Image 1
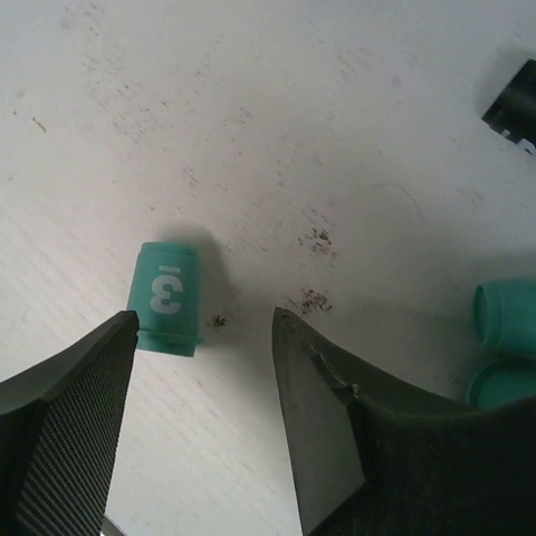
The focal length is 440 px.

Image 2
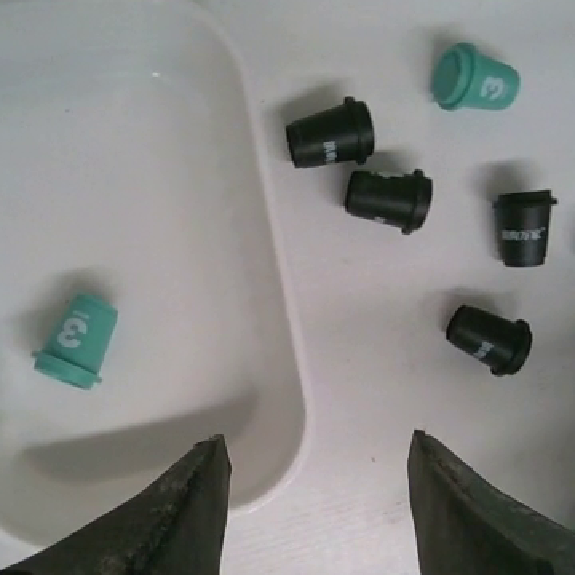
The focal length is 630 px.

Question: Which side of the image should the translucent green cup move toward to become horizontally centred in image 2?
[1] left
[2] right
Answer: 1

